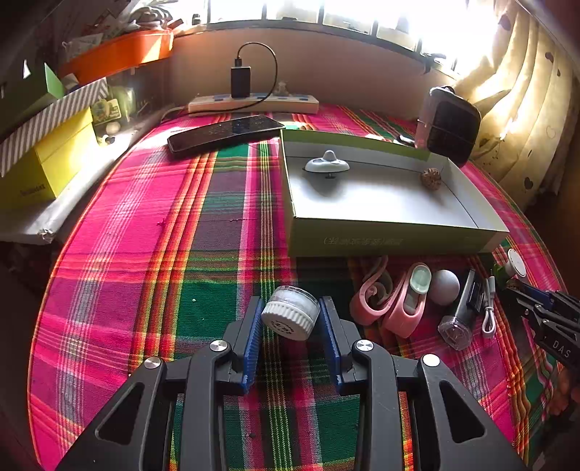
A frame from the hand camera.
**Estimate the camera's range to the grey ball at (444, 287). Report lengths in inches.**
Approximately 4.8 inches.

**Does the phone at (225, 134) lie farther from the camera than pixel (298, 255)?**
yes

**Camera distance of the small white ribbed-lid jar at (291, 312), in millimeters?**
That's 99 millimeters.

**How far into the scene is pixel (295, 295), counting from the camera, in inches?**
The depth is 4.2 inches.

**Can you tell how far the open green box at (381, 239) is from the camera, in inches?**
I'd say 5.6 inches.

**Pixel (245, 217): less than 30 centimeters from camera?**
yes

